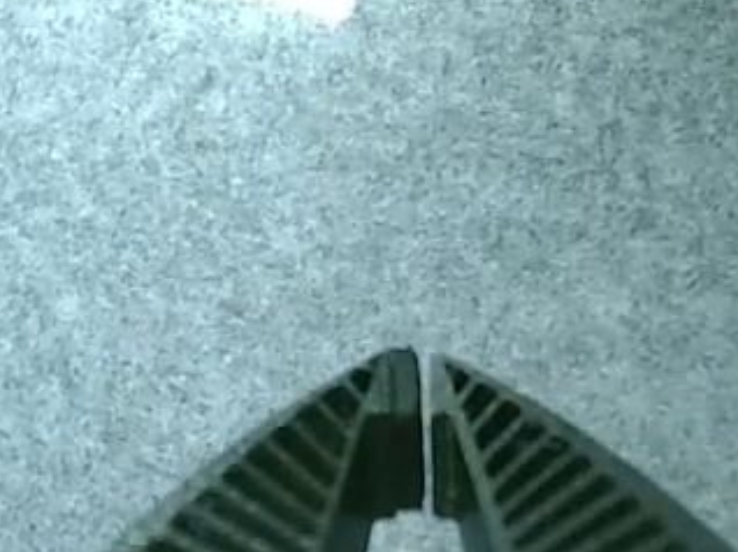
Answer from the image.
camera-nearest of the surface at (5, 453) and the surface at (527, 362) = surface at (527, 362)
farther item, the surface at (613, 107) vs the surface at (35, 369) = surface at (35, 369)
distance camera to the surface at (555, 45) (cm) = 25
